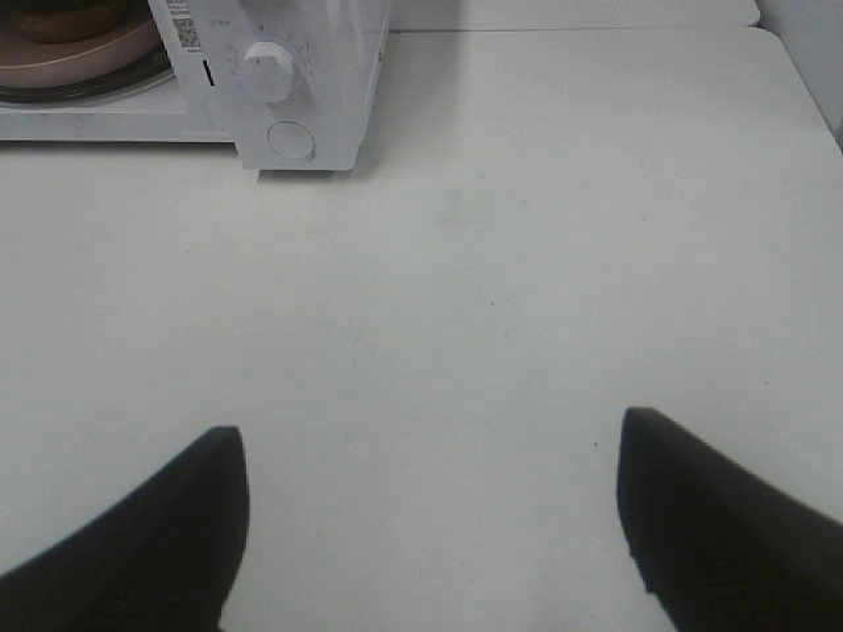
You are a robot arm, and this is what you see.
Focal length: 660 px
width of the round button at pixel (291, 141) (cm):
3.4
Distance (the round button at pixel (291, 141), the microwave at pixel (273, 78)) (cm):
6.7
